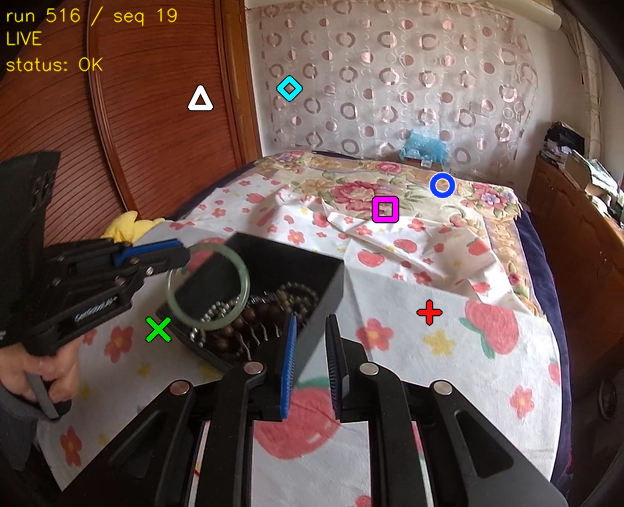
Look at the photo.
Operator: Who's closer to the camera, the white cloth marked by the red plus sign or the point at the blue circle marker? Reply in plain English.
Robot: Measured from the camera, the closer of the white cloth marked by the red plus sign and the point at the blue circle marker is the white cloth marked by the red plus sign.
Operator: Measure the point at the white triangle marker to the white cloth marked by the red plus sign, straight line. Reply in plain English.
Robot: The point at the white triangle marker and the white cloth marked by the red plus sign are 1.222 m apart.
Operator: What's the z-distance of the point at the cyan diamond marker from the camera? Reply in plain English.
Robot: The point at the cyan diamond marker appears at a camera distance of 1.668 m.
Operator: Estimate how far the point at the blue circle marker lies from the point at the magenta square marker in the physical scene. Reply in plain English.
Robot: The vector from the point at the magenta square marker to the point at the blue circle marker has a length of 0.405 m.
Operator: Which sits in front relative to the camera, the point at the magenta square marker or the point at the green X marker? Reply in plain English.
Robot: Comparing how far the point at the magenta square marker and the point at the green X marker are from the camera, the nearer is the point at the green X marker.
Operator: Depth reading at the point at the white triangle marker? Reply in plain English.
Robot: From where the picture was taken, the point at the white triangle marker is about 0.848 m away.
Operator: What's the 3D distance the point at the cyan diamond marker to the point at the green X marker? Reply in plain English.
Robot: The direct distance between the point at the cyan diamond marker and the point at the green X marker works out to 2.136 m.
